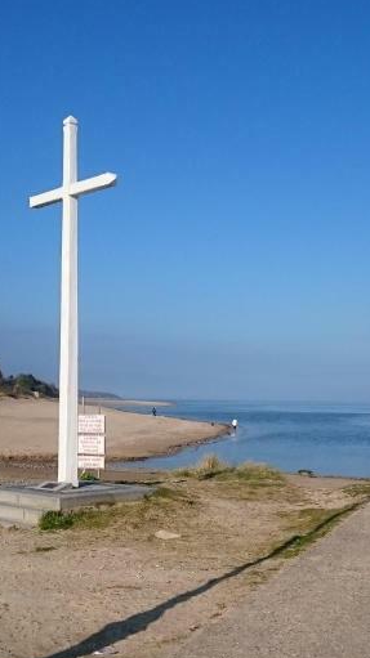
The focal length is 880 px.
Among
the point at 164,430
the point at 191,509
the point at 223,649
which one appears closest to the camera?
the point at 223,649

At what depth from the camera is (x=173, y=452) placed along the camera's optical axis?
33.6 meters

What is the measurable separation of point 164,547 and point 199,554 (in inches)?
18.7

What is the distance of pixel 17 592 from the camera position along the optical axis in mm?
7434

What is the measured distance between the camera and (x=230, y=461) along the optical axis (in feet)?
97.0

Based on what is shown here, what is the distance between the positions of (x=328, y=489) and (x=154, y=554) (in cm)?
800

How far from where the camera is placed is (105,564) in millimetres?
8615

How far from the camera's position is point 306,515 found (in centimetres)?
1255

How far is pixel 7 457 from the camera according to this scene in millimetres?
28138

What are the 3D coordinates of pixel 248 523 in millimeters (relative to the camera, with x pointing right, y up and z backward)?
(848, -2615, -11582)

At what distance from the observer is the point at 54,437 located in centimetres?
3491

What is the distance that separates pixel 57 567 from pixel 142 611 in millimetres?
1891

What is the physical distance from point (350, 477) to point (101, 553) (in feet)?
53.0

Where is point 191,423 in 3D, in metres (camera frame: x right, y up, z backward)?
(0.38, -5.51, -50.80)

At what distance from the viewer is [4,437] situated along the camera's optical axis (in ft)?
111

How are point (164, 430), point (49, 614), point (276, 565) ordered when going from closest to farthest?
point (49, 614), point (276, 565), point (164, 430)

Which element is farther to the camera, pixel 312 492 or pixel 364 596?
pixel 312 492

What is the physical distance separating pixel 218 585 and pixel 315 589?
98cm

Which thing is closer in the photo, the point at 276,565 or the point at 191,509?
the point at 276,565

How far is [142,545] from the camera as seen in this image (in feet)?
31.8

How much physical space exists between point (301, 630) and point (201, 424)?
4592 centimetres

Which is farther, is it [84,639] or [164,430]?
[164,430]

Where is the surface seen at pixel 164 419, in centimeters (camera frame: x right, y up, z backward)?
(-121, -532, -5124)
